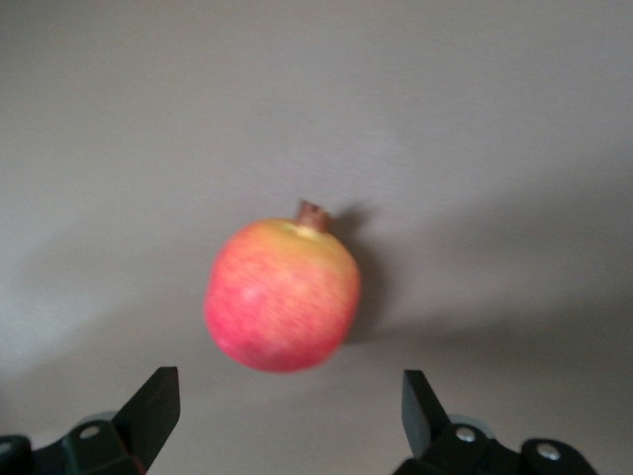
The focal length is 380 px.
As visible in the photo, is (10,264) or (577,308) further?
(10,264)

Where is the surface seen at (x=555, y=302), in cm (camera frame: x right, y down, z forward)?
(12.0, 3.2, 19.2)

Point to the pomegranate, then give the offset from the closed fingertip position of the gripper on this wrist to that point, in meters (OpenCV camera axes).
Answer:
(282,297), offset (-0.005, -0.034, 0.007)

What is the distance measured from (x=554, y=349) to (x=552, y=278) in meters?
0.037

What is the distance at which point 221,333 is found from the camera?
178mm

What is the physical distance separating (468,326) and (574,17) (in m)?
0.159

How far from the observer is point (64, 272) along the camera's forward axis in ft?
1.041

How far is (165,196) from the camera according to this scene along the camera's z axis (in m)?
0.273

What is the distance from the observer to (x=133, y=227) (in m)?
0.287

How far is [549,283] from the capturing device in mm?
192

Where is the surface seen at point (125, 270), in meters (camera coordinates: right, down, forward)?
(-0.150, 0.024, 0.294)

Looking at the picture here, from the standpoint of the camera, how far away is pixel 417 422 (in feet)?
0.404

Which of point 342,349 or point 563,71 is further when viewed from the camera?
point 342,349

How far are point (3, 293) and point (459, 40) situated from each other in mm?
419

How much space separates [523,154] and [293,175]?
12.7 centimetres

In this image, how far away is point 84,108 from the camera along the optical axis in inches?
11.52

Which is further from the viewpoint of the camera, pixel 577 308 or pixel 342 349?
pixel 342 349

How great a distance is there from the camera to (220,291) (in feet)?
0.581
